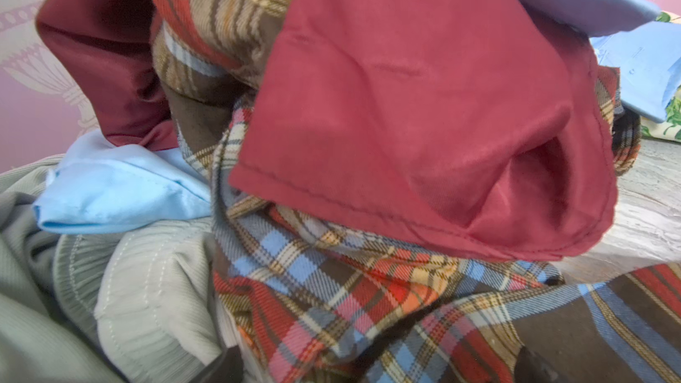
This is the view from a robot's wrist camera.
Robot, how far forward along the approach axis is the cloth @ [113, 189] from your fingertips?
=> 43 millimeters
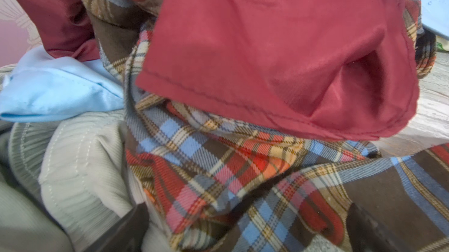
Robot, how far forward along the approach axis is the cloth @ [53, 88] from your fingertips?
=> 43 millimeters
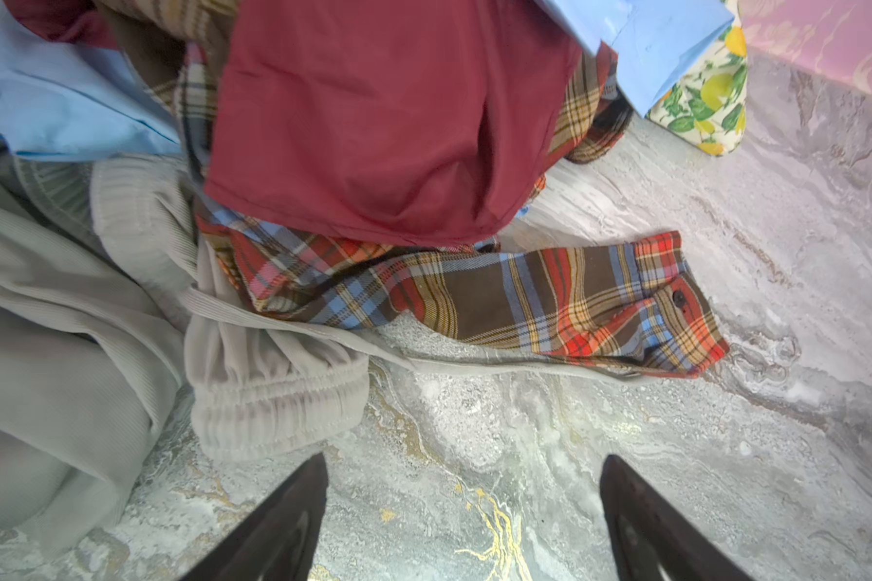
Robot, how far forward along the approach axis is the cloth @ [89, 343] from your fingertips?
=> 72 millimeters
